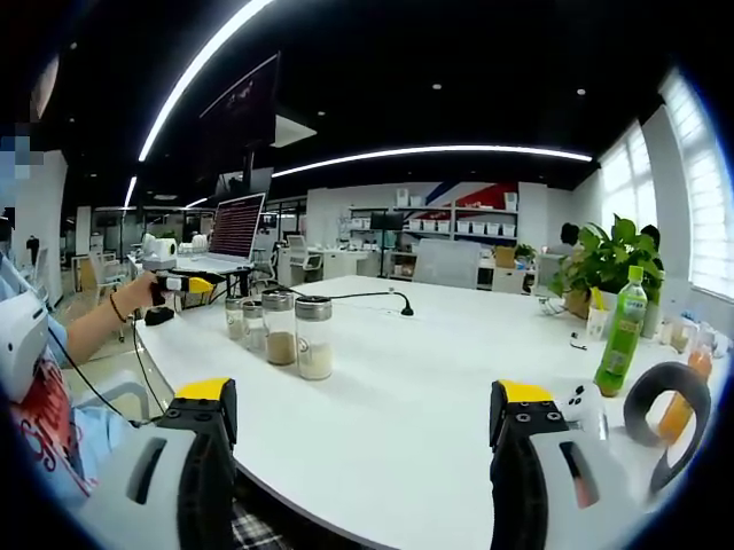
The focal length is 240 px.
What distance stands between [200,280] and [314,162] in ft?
15.038

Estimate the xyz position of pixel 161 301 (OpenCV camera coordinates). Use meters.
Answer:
(-0.426, 0.058, 0.369)

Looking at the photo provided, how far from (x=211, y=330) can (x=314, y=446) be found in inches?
16.16

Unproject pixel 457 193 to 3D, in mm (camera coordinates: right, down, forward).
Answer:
(2059, -1830, 4952)

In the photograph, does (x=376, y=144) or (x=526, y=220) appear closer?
(x=376, y=144)

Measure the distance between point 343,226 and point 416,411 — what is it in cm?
574.3

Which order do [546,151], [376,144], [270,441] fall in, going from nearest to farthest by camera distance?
[270,441] → [546,151] → [376,144]

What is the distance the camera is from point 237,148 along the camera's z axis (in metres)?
0.659

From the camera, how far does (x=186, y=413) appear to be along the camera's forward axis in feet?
0.204

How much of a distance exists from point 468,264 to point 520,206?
4059 millimetres

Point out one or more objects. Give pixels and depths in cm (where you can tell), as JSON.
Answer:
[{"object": "green drink bottle", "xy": [623, 331]}, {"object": "potted plant", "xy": [603, 260]}, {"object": "laptop", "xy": [233, 230], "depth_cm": 79.9}, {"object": "black tape roll", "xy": [658, 403]}]

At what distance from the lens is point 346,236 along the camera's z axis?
19.185 feet

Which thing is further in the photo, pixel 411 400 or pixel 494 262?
pixel 494 262

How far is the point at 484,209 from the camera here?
4633 mm

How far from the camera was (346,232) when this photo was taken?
19.129ft

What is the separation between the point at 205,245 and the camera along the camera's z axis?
7.983 ft

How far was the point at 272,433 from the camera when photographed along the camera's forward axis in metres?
0.215

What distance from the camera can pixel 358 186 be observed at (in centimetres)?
565.2
